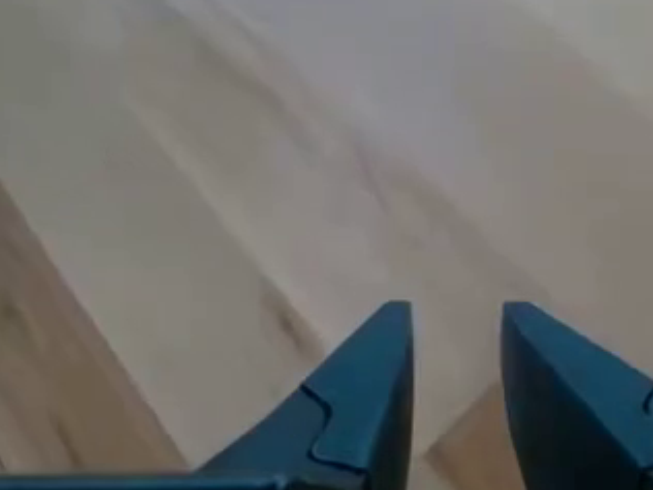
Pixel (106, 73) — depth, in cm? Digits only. 20.0
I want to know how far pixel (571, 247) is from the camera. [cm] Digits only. 14.4
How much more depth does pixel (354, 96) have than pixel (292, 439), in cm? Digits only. 10.5
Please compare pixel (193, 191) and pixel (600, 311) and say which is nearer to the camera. pixel (600, 311)
